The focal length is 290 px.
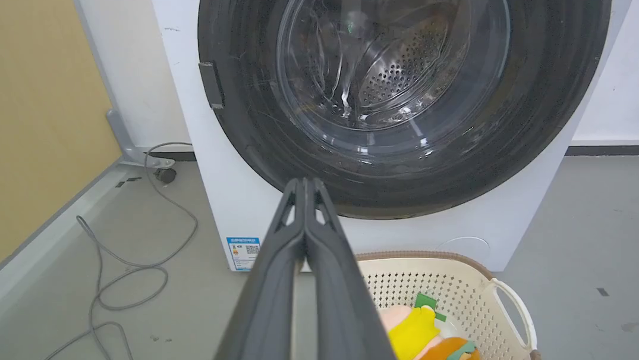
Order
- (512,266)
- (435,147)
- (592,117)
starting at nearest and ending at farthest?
(435,147), (512,266), (592,117)

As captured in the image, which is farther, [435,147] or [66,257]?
[66,257]

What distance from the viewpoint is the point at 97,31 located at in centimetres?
86.4

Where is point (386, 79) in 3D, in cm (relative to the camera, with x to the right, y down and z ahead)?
(10.4, -15.7, 45.2)

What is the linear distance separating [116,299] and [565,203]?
4.061ft

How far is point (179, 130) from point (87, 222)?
41.9 cm

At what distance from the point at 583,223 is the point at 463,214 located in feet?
1.706

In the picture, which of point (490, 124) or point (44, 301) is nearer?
point (490, 124)

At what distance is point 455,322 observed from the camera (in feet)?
1.821

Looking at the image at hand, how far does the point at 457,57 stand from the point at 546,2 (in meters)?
0.120

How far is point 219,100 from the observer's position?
0.387 meters

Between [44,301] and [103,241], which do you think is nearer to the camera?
[44,301]

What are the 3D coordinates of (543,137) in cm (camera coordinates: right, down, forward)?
(30.4, -5.8, 39.5)

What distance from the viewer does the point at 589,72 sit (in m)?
0.338

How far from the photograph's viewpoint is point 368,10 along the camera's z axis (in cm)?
39.1

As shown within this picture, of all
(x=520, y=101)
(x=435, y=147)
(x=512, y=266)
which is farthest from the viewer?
(x=512, y=266)

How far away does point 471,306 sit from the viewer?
53.1 cm

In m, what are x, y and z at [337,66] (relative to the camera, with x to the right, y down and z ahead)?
(0.026, -0.174, 0.441)

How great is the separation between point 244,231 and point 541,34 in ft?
1.846

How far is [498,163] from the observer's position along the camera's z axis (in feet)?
1.405

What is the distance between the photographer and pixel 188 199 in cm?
95.4

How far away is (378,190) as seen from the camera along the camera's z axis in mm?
474

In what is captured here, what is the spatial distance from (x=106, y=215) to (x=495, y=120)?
1071 millimetres
